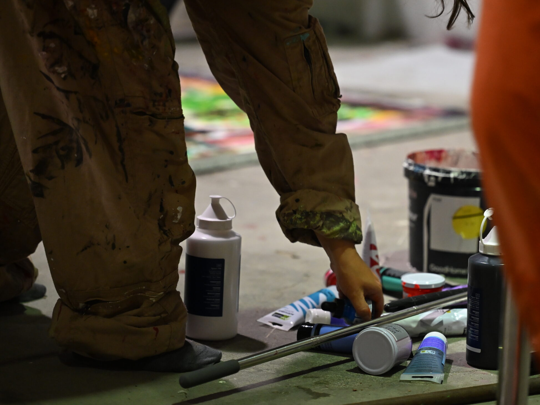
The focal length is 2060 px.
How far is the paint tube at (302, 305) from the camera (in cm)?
345.9
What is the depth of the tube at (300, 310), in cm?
345.9
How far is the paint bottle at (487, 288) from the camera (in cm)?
318.5
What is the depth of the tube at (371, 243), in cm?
353.5
